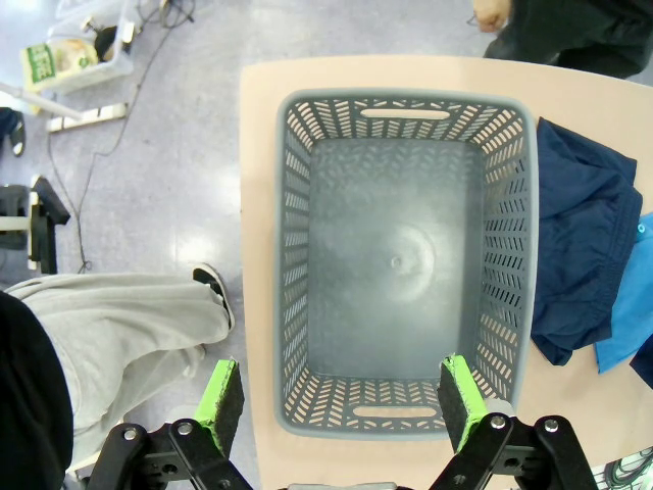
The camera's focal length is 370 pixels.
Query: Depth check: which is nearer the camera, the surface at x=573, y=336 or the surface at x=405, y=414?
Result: the surface at x=573, y=336
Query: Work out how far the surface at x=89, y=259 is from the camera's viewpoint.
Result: approx. 4.5ft
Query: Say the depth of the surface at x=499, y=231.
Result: approx. 1.2ft
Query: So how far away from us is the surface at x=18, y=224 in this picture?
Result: approx. 4.2ft
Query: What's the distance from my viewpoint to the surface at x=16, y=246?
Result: approx. 4.5ft
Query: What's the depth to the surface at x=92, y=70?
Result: approx. 4.0ft
